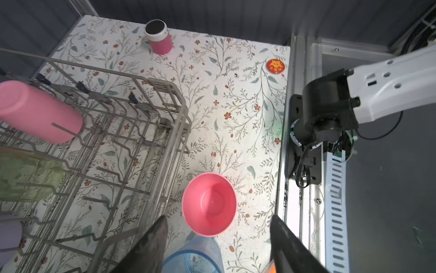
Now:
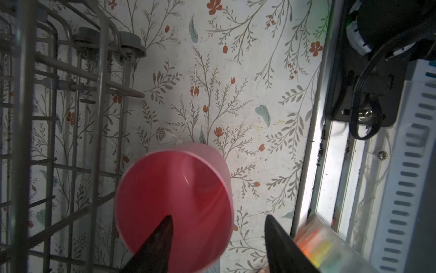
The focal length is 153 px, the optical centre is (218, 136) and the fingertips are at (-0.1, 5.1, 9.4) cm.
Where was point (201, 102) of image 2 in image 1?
[216, 161]
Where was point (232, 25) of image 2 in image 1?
[235, 125]
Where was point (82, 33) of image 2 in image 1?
[163, 120]
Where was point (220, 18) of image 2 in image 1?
[230, 121]
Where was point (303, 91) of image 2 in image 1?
[272, 161]
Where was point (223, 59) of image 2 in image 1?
[230, 140]
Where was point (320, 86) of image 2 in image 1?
[281, 159]
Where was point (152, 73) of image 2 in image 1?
[191, 142]
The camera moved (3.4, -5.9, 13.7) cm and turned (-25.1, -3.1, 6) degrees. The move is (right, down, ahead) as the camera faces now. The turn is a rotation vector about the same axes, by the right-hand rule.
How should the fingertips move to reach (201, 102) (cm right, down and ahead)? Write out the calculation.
Match in image 1: (216, 161)
Lens distortion: small
Without the rotation = (216, 161) rotated by (25.1, 3.1, -6) degrees = (224, 92)
Parallax in x = 224 - 201 = 23 px
Pixels from centre = 224 - 218 = 6 px
Depth = (focal length * move right - pixels from centre * move ahead) / parallax = (153 * 3.4 - 6 * 13.7) / 23 = (520.2 - 82.2) / 23 = 438 / 23 = 19.0 cm
Right of the camera ~ -2.1 cm
Down from the camera ~ -3.9 cm
From the fingertips = (right, down, depth) - fingertips = (-2.1, -3.9, 19.0) - (-0.1, 5.1, 9.4) = (-2.0, -9.0, 9.6) cm
Between the fingers? no
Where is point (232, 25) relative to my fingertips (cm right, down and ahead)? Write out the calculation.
Match in image 1: (235, 125)
Lens distortion: small, but non-square pixels can throw off triangulation
Depth by eye ~ 18.5 cm
Right of the camera ~ 1.7 cm
Down from the camera ~ -12.6 cm
From the fingertips = (right, down, depth) - fingertips = (1.7, -12.6, 18.5) - (-0.1, 5.1, 9.4) = (1.8, -17.7, 9.1) cm
Between the fingers? no
